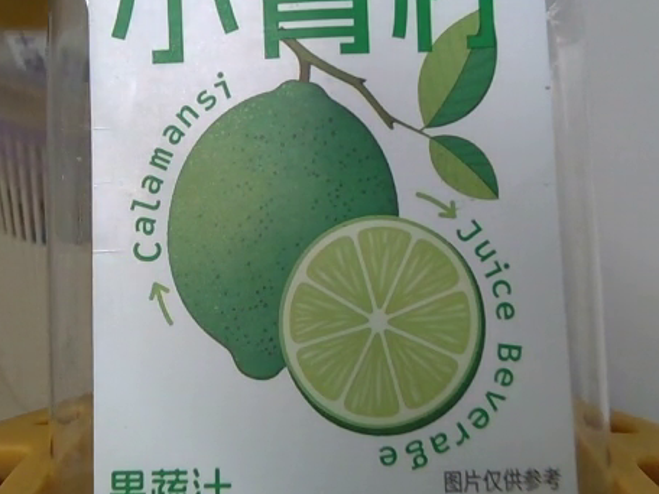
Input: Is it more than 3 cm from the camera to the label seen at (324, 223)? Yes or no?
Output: yes
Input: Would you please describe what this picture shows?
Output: A close-up of a white calamansi juice beverage package with a green whole fruit, a cut half, leaves and green lettering, with yellow parts visible at the lower left and right edges.
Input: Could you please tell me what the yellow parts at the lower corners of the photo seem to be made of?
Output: They seem to be made of plastic.
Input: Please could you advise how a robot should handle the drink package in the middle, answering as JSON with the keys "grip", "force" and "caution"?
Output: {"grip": "hold it by its opposite sides", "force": "gentle to moderate", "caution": "keep it upright and avoid squeezing it, as it may contain liquid"}
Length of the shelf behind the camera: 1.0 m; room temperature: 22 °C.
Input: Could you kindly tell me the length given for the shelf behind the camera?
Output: 1.0 m
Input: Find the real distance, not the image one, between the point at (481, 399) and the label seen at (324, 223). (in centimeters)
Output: 2.5 cm
